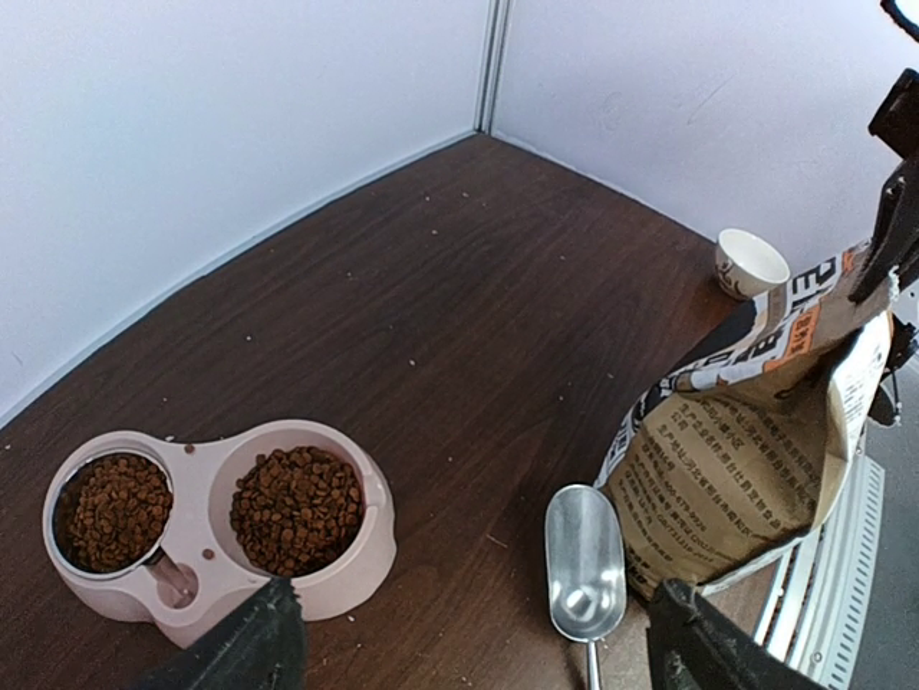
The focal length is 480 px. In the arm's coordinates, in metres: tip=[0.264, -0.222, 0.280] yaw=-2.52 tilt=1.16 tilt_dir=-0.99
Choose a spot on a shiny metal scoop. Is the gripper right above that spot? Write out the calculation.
Shiny metal scoop: pixel (585, 561)
Spot straight below the gripper: (442, 685)
Error right in the image ~ 0.096 m
Error up in the image ~ 0.085 m
Image right, in the arm's axes = (cos(yaw), sin(yaw)) = (cos(-2.52), sin(-2.52)) = (-0.813, -0.582)
Image up, in the arm's axes = (-sin(yaw), cos(yaw)) = (0.582, -0.813)
Move = error right * image right + error up * image up = 0.096 * (-0.813, -0.582) + 0.085 * (0.582, -0.813) = (-0.029, -0.125) m
Target = tip + move = (0.264, -0.222) + (-0.029, -0.125) = (0.235, -0.347) m
Distance to move = sqrt((-0.029)**2 + (-0.125)**2) = 0.128 m
Lined up (within 0.02 m)? 0.128 >= 0.02, so no
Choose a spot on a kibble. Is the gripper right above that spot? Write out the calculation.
Kibble: pixel (297, 502)
Spot straight below the gripper: (442, 685)
Error right in the image ~ -0.113 m
Error up in the image ~ 0.122 m
Image right, in the arm's axes = (cos(yaw), sin(yaw)) = (cos(-2.52), sin(-2.52)) = (-0.813, -0.582)
Image up, in the arm's axes = (-sin(yaw), cos(yaw)) = (0.582, -0.813)
Move = error right * image right + error up * image up = -0.113 * (-0.813, -0.582) + 0.122 * (0.582, -0.813) = (0.163, -0.033) m
Target = tip + move = (0.264, -0.222) + (0.163, -0.033) = (0.427, -0.255) m
Distance to move = sqrt(0.163**2 + (-0.033)**2) = 0.166 m
Lined up (within 0.02 m)? 0.166 >= 0.02, so no
